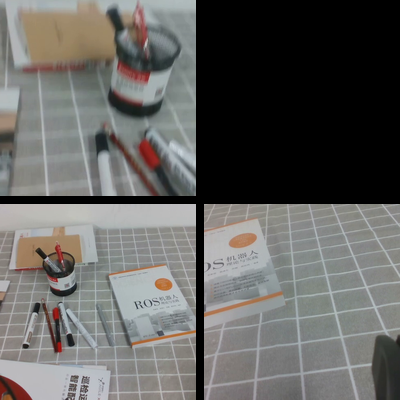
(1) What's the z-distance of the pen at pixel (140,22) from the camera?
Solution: approx. 465 millimeters
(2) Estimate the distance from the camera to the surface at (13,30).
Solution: approx. 581 millimeters
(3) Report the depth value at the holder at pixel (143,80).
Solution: approx. 427 millimeters
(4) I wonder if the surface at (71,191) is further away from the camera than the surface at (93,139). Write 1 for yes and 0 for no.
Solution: 0
